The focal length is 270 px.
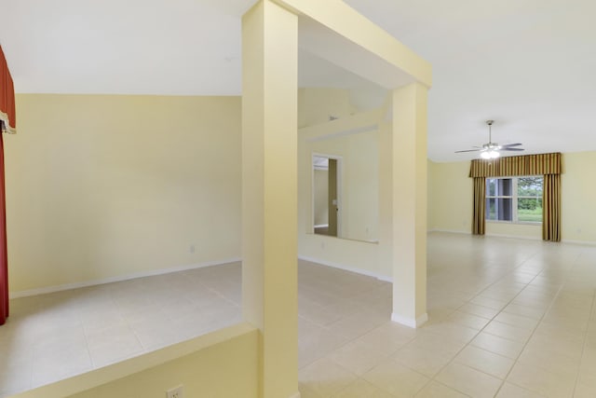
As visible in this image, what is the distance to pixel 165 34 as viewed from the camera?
224 cm

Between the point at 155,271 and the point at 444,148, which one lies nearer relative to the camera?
the point at 155,271

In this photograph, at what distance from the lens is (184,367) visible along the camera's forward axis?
1.21 meters

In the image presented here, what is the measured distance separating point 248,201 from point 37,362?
2148 mm

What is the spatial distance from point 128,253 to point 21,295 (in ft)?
3.81

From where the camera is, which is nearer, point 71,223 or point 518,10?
point 518,10

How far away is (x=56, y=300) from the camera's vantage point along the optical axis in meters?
3.18

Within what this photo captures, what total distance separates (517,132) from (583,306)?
469 centimetres

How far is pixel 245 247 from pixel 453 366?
5.80 ft

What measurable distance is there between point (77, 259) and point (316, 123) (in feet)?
16.0

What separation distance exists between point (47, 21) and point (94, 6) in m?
0.43

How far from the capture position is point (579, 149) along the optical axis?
22.6 ft

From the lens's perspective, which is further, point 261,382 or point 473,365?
point 473,365

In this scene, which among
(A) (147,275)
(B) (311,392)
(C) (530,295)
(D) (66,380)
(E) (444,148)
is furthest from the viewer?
(E) (444,148)

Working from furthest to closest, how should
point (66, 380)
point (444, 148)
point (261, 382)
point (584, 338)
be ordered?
point (444, 148) > point (584, 338) > point (261, 382) > point (66, 380)

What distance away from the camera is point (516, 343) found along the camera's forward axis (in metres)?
2.26

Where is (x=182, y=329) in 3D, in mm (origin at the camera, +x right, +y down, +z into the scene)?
(-1092, 1238, 2533)

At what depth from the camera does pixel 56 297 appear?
3260 millimetres

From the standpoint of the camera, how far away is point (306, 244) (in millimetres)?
5277

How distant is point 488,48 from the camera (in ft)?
11.1

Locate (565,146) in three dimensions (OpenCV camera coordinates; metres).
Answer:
(6.85, -1.33, 6.82)

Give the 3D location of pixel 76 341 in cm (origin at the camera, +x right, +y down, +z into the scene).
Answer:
(-192, 124, 232)

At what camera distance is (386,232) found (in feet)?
12.9
